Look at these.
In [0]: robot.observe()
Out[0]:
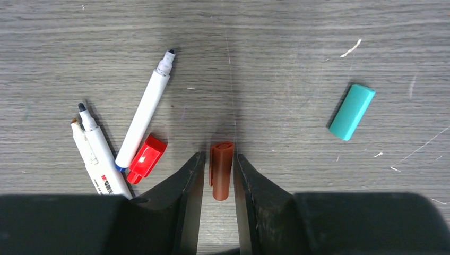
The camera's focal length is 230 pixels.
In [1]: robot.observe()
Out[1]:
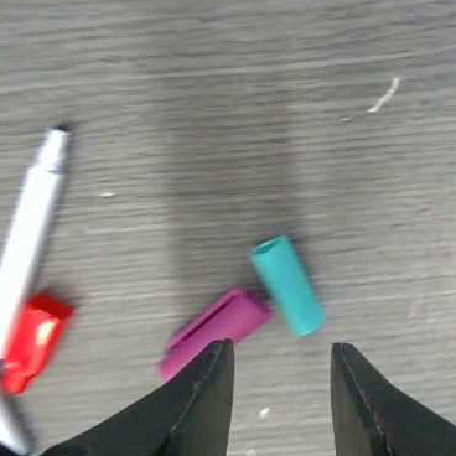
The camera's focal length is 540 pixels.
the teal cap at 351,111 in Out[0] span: 30 mm
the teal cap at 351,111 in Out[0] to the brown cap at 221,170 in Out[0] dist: 82 mm
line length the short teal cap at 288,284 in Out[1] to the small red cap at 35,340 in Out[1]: 82 mm
